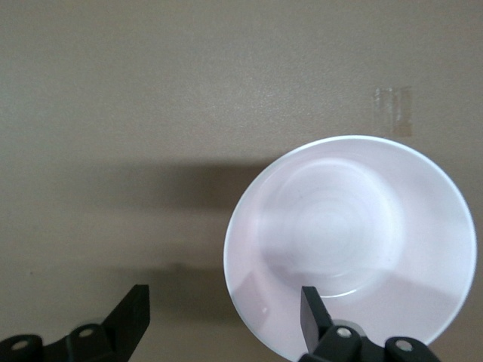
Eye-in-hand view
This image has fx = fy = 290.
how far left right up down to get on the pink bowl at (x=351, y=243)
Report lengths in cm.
7.7 centimetres right and 2.4 centimetres up in the gripper's frame.
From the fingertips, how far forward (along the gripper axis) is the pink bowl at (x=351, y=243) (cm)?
About 1.9 centimetres along the axis.
